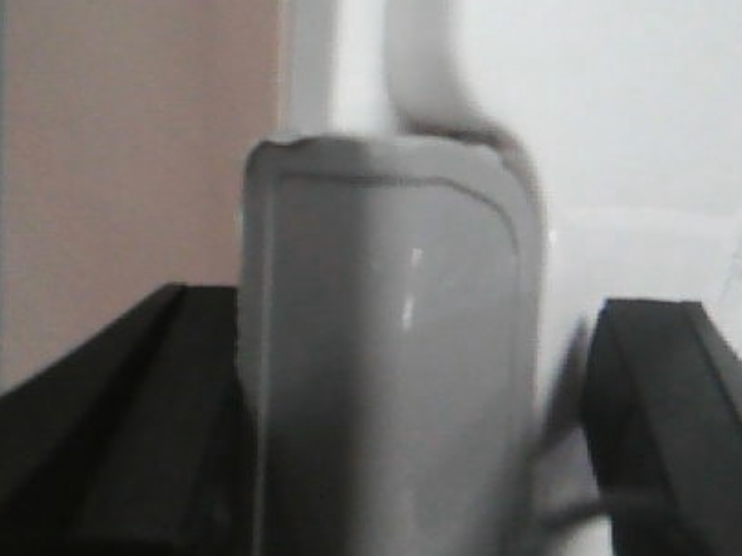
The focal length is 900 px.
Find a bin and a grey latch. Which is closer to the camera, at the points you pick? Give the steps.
Bin: at (621, 4), depth: about 11.9 cm
Grey latch: at (382, 370), depth: about 9.2 cm
Compare the depths: 9.2 < 11.9
Answer: grey latch
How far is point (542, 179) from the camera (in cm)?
11.4
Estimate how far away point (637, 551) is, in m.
0.085
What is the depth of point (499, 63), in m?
0.108
